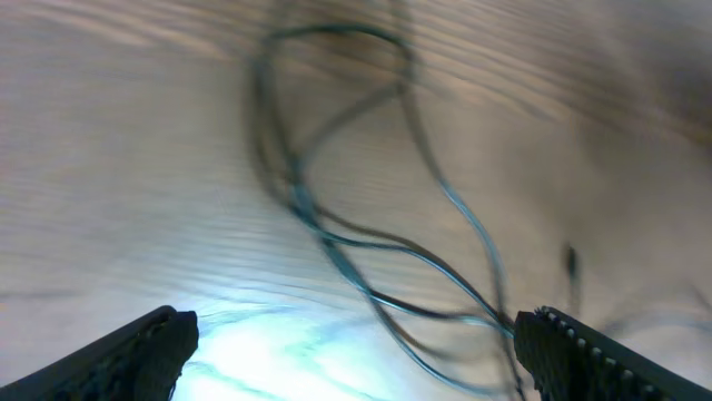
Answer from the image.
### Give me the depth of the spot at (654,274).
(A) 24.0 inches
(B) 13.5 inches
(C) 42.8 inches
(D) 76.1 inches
B

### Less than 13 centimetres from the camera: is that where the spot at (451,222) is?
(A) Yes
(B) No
B

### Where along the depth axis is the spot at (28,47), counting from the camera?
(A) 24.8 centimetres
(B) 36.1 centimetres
A

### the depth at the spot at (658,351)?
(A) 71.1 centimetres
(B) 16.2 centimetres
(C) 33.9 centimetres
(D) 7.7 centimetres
C

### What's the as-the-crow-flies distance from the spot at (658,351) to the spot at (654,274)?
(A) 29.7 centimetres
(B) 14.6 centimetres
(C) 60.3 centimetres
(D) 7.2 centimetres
D

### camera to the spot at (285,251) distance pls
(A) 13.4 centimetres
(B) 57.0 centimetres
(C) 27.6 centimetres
C

